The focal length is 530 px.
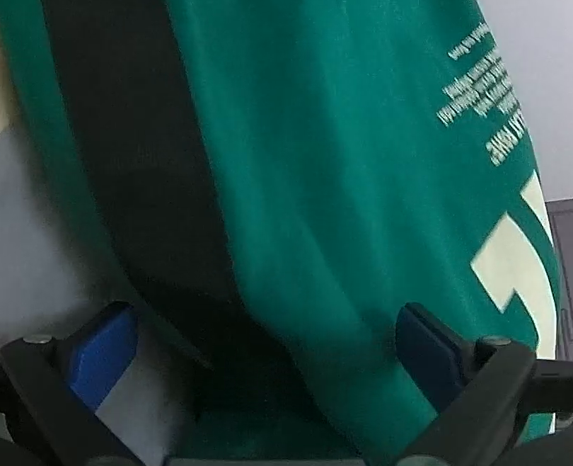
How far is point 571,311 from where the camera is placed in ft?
4.976

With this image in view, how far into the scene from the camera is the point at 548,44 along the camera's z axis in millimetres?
1358

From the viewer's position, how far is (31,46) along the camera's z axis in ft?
0.403

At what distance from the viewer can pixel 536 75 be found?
4.715 feet

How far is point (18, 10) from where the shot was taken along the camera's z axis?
0.119 metres
